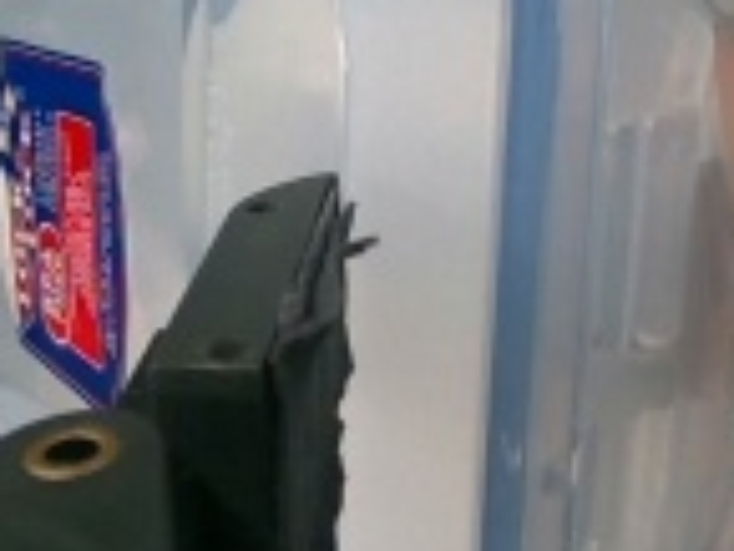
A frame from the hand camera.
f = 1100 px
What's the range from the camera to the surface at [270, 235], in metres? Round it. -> About 0.09 metres.
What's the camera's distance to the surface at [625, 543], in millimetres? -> About 101 millimetres.
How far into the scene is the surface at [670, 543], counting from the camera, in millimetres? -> About 107 millimetres.
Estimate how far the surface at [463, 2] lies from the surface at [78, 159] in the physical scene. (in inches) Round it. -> About 5 inches.
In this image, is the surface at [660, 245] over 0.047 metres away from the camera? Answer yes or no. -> Yes.
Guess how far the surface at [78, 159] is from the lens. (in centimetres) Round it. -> About 20 centimetres.
